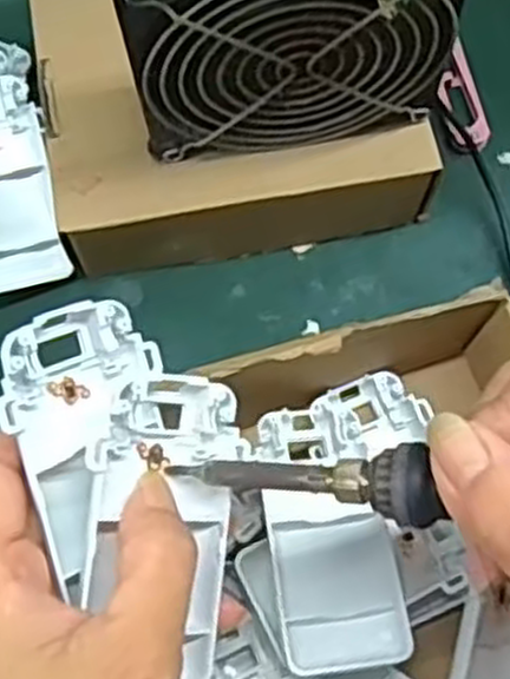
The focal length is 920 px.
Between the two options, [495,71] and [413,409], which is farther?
[495,71]

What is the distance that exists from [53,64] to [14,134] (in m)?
0.041

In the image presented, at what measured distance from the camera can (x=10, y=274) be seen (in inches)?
15.99

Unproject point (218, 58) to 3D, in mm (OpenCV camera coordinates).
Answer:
(-13, -99, 318)

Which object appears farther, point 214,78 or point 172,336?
point 172,336

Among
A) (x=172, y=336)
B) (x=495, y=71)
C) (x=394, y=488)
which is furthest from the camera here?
(x=495, y=71)

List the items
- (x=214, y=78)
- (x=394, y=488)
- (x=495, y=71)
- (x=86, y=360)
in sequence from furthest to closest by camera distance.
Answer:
(x=495, y=71)
(x=214, y=78)
(x=86, y=360)
(x=394, y=488)

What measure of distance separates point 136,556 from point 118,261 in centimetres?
16.8

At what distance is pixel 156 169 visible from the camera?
383 mm

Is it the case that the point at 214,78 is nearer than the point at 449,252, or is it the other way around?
the point at 214,78

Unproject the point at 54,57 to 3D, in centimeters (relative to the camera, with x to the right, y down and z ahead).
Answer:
(-8.8, -12.4, 39.5)

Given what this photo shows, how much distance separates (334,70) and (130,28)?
7.9 centimetres

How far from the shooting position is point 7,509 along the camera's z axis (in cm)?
27.2

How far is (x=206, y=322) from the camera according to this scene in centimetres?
41.7

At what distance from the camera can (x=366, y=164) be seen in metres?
0.392

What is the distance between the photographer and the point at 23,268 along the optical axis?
410 millimetres

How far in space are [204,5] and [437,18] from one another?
0.085 meters

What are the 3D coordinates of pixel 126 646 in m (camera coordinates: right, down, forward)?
(-0.034, 0.080, 0.253)

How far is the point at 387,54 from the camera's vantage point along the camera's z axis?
0.331 metres

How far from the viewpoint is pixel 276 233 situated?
0.416 metres

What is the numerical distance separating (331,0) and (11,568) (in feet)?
0.658

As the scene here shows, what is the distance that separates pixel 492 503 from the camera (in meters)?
0.232
